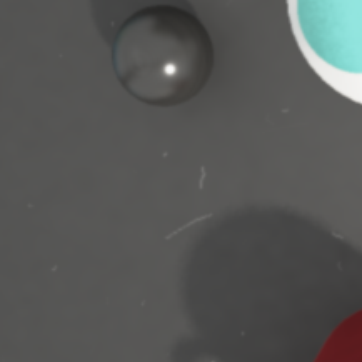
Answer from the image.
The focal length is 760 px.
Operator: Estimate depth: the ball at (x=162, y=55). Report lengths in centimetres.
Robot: approx. 30.6 centimetres
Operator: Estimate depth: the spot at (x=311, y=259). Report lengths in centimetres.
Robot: approx. 34.7 centimetres
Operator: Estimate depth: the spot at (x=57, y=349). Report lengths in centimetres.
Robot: approx. 42.9 centimetres
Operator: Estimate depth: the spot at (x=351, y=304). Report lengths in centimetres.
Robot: approx. 34.4 centimetres
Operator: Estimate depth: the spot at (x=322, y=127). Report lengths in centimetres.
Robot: approx. 32.7 centimetres
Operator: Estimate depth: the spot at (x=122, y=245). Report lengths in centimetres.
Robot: approx. 39.1 centimetres
